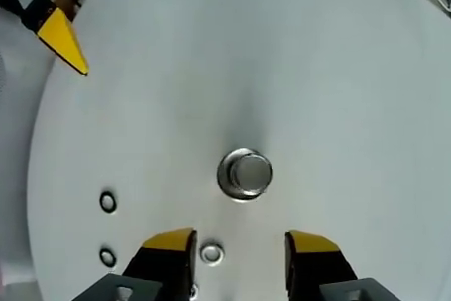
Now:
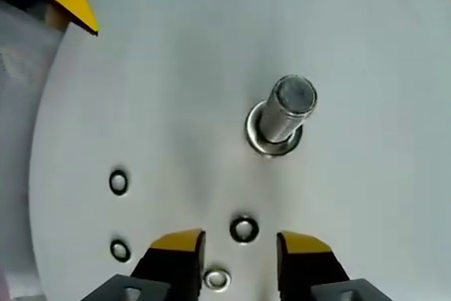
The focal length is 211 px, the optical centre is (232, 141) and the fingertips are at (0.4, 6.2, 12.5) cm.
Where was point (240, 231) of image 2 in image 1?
[207, 254]
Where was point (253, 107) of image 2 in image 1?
[229, 152]
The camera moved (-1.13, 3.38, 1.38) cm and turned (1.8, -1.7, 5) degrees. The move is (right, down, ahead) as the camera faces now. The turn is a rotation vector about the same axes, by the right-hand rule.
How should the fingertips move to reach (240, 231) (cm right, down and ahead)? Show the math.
In image 1: (207, 254)
Lens distortion: too large to triangulate
Depth by eye ~ 12.9 cm
Right of the camera ~ 0.5 cm
Down from the camera ~ 5.9 cm
Offset = (right, down, depth) - fingertips = (0.5, 5.9, 12.9) - (0.4, 6.2, 12.5) = (0.1, -0.3, 0.4) cm
Between the fingers? yes
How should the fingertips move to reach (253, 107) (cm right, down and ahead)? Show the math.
In image 1: (229, 152)
Lens distortion: small
Corrected for the turn = (229, 152) rotated by (-1.8, 1.7, -5) degrees = (237, 159)
Shift in y = 159 - 107 = 52 px
Pixels from centre = 159 - 141 = 18 px
Depth = (focal length * move down - pixels from centre * move ahead) / shift = (211 * 3.38 - 18 * 1.38) / 52 = (713.18 - 24.84) / 52 = 688.34 / 52 = 13.2 cm
Right of the camera = (x - centre x) * depth / focal length = (253 - 232) * 13.2 / 211 = 1.3 cm
Down from the camera = (y - centre y) * depth / focal length = (107 - 141) * 13.2 / 211 = -2.1 cm
Offset = (right, down, depth) - fingertips = (1.3, -2.1, 13.2) - (0.4, 6.2, 12.5) = (0.9, -8.3, 0.7) cm
Between the fingers? no
